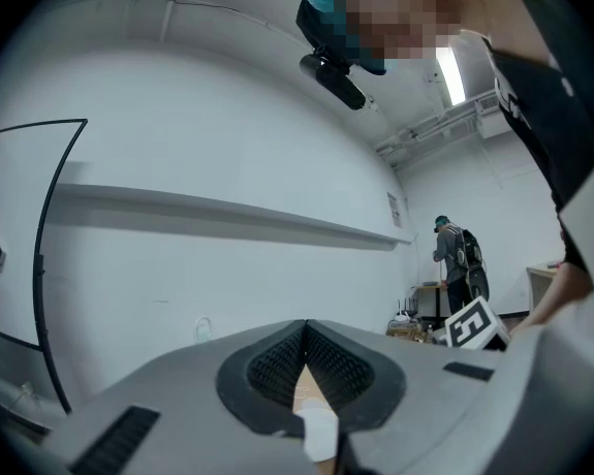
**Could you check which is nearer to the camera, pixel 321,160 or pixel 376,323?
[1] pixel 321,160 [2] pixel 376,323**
1

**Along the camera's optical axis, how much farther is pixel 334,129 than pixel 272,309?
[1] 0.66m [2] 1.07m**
1

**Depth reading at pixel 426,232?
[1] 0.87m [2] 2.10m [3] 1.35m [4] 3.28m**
2

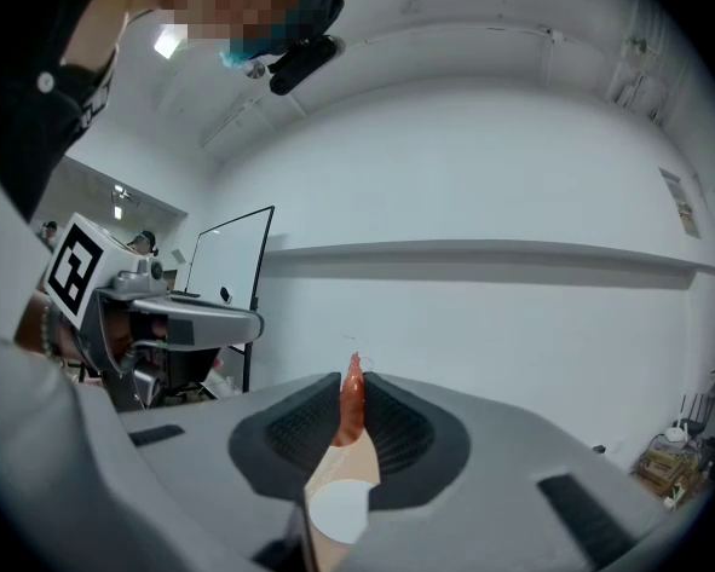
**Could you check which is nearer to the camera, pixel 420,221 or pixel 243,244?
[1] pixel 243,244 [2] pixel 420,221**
2

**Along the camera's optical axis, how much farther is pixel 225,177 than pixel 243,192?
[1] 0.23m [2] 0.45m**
2

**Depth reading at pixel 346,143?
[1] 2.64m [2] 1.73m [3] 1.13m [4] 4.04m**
3

